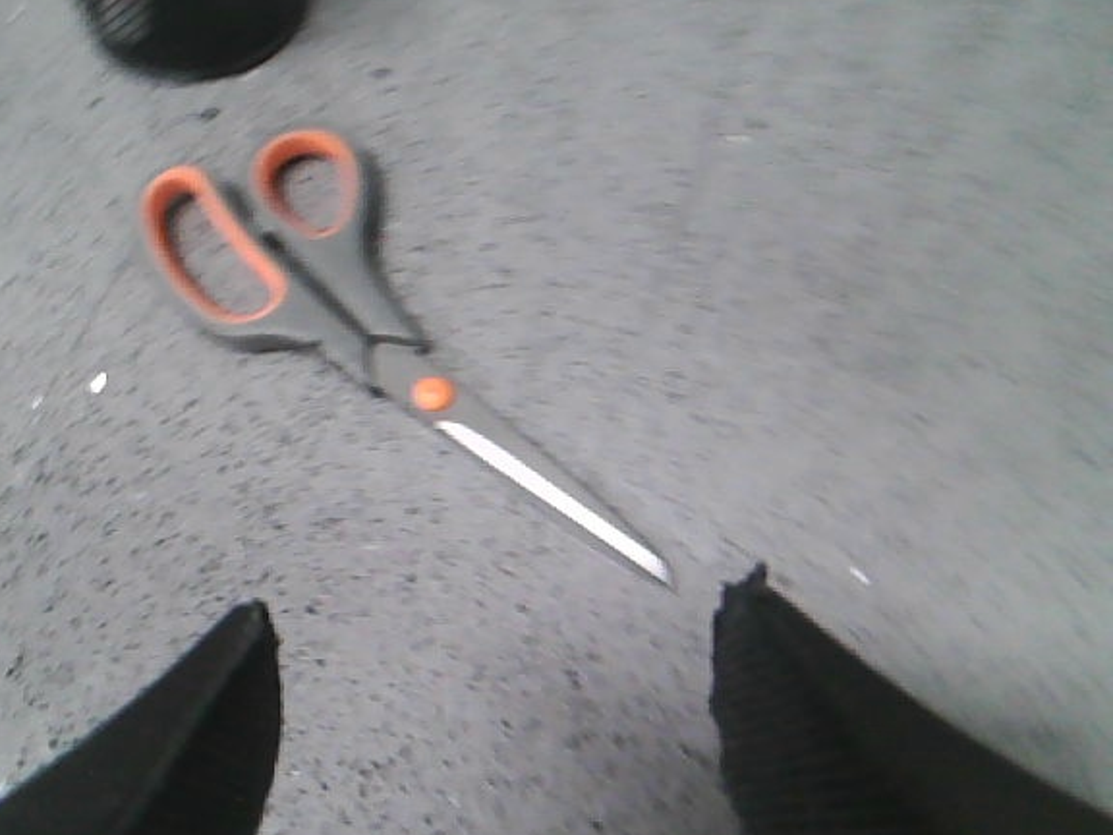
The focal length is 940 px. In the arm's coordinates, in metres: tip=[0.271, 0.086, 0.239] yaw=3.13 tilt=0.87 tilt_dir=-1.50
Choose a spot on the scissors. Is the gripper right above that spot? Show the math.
Scissors: pixel (329, 302)
Where the gripper would land: (558, 794)
Error right in the image ≈ -0.060 m
Error up in the image ≈ 0.137 m
Image right, in the arm's axes = (cos(yaw), sin(yaw)) = (cos(3.13), sin(3.13)) = (-1.000, 0.012)
Image up, in the arm's axes = (-sin(yaw), cos(yaw)) = (-0.012, -1.000)
Move = error right · image right + error up · image up = -0.060 · (-1.000, 0.012) + 0.137 · (-0.012, -1.000) = (0.058, -0.138) m
New position = tip + move = (0.271, 0.086) + (0.058, -0.138) = (0.329, -0.052) m
Distance to move = √(0.058² + (-0.138)²) = 0.150 m
Lined up (within 0.02 m)? 0.150 ≥ 0.02, so no
